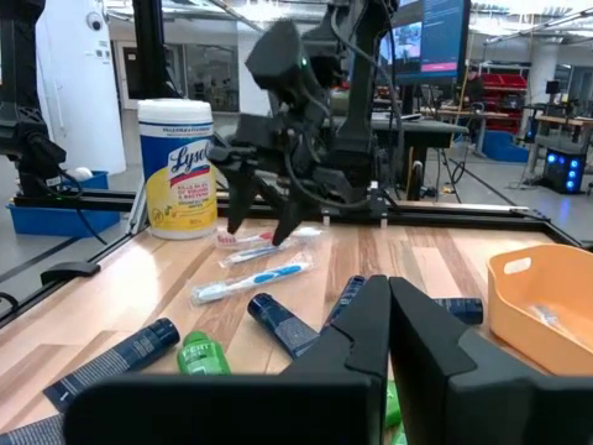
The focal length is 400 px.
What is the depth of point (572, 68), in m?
5.14
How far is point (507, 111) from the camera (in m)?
5.35
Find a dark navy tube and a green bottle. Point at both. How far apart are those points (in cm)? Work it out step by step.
Dark navy tube: at (293, 333), depth: about 39.0 cm
Green bottle: at (199, 357), depth: about 33.8 cm
Difference across the image: about 7.3 cm
Depth difference = 39.0 - 33.8 = 5.2 cm
Total distance = sqrt(difference across the image^2 + depth difference^2) = sqrt(7.3^2 + 5.2^2) = 9.0 cm
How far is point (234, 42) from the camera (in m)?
4.78
